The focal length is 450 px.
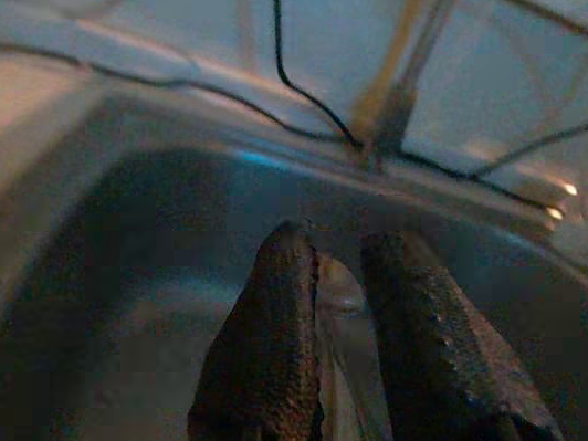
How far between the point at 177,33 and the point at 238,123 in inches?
3.93

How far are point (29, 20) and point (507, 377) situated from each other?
464 mm

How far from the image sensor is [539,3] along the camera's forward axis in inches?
16.56

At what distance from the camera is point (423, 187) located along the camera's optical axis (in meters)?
0.450

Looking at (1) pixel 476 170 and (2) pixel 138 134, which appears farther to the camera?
(1) pixel 476 170

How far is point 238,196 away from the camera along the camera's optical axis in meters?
0.389

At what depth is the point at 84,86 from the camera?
374mm

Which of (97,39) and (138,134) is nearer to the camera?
(138,134)

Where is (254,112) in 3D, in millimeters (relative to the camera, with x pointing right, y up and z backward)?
(-39, 108, -442)

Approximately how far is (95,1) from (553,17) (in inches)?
17.07

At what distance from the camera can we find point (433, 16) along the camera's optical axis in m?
0.382

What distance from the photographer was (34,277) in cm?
20.3

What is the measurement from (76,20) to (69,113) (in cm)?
12.4

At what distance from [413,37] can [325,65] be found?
0.089 meters

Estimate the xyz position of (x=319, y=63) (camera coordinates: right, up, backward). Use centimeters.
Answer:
(2.5, 15.4, -43.1)

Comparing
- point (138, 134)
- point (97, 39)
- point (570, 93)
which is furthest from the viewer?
point (570, 93)

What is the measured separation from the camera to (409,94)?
1.279 feet

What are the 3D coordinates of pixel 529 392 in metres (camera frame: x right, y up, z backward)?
(0.032, -0.023, -0.060)

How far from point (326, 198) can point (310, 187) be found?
0.065 ft

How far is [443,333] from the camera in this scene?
63 mm

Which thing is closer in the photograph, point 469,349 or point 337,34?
point 469,349

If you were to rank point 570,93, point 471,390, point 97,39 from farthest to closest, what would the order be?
1. point 570,93
2. point 97,39
3. point 471,390

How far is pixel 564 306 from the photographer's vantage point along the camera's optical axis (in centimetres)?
42.3
